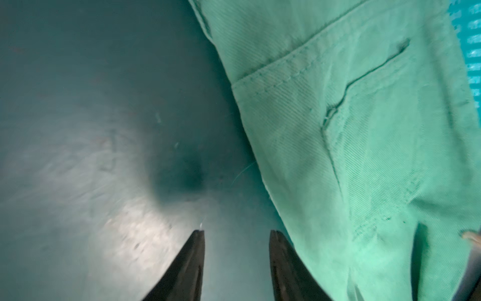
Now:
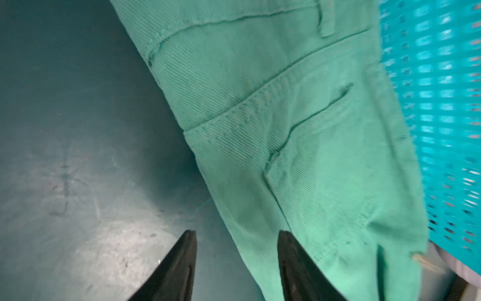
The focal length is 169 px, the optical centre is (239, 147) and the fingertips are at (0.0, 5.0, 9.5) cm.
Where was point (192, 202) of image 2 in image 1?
[233, 166]
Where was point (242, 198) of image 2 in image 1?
[293, 156]
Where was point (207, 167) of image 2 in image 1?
[258, 122]
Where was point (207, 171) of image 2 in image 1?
[257, 126]
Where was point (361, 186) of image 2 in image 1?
[410, 158]
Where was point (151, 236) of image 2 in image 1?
[193, 199]
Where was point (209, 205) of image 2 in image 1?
[249, 171]
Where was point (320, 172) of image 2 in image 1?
[370, 139]
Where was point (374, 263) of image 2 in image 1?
[411, 243]
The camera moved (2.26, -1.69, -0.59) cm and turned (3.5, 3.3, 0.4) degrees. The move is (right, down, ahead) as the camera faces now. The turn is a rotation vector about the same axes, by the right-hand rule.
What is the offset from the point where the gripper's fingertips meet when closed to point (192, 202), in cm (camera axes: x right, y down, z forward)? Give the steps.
In image 1: (233, 166)
Lens distortion: small
Corrected for the turn = (233, 166) rotated by (-3.5, -3.3, -0.4) degrees = (223, 177)
Shift in x = 223 − 192 = 31 px
Pixels from centre = 223 − 239 = -16 px
Depth = (focal length × move right − pixels from centre × move ahead) / shift = (169 × 2.26 − (-16) × (-0.59)) / 31 = (381.94 − 9.44) / 31 = 372.5 / 31 = 12.0 cm
Right of the camera ≈ -3.3 cm
Down from the camera ≈ 3.6 cm
From the fingertips = (right, down, depth) − fingertips = (-3.3, 3.6, 12.0) − (0.0, 5.0, 9.5) = (-3.3, -1.4, 2.5) cm
If I closed now, would that point be between the fingertips? no
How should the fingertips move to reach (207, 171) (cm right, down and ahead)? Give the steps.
In image 1: (257, 126)
Lens distortion: small
Corrected for the turn = (257, 126) rotated by (-3.5, -3.3, -0.4) degrees = (247, 136)
Shift in x = 247 − 207 = 40 px
Pixels from centre = 247 − 239 = 8 px
Depth = (focal length × move right − pixels from centre × move ahead) / shift = (169 × 2.26 − 8 × (-0.59)) / 40 = (381.94 − (-4.72)) / 40 = 386.66 / 40 = 9.7 cm
Right of the camera = (x − centre x) × depth / focal length = (207 − 239) × 9.7 / 169 = -1.8 cm
Down from the camera = (y − centre y) × depth / focal length = (171 − 147) × 9.7 / 169 = 1.4 cm
From the fingertips = (right, down, depth) − fingertips = (-1.8, 1.4, 9.7) − (0.0, 5.0, 9.5) = (-1.8, -3.6, 0.2) cm
If I closed now, would that point be between the fingertips? no
